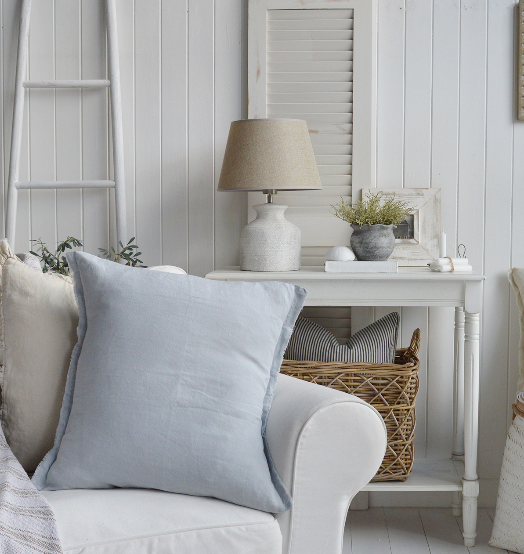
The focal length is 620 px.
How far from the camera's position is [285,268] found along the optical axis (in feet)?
6.60

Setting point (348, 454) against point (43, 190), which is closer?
point (348, 454)

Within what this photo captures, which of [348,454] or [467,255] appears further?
[467,255]

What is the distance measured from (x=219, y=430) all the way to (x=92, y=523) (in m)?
0.29

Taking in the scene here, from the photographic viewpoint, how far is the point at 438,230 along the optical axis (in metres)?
2.22

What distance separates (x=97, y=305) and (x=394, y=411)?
1.00 metres

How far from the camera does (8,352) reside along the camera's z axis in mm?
1396

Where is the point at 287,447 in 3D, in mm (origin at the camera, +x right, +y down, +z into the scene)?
(51, 341, 1236)

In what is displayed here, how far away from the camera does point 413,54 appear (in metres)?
2.22

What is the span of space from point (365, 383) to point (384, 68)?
44.6 inches

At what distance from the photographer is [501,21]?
2.21 metres

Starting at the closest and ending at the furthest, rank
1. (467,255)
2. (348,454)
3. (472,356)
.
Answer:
(348,454) < (472,356) < (467,255)

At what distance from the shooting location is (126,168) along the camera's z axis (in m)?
2.29

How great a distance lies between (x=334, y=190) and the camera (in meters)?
2.25

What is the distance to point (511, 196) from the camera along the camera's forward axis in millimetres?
2235

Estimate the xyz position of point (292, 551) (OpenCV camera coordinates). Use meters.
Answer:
(0.06, 0.54, 1.21)

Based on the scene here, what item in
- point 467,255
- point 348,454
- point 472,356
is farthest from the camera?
point 467,255

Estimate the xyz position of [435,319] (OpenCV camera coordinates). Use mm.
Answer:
(637, 156, 2270)

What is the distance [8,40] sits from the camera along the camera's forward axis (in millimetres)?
2282

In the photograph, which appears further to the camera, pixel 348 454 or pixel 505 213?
pixel 505 213

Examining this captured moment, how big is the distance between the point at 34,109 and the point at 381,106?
4.14 ft

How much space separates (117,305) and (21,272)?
0.86 feet

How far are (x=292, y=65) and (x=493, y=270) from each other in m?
1.03
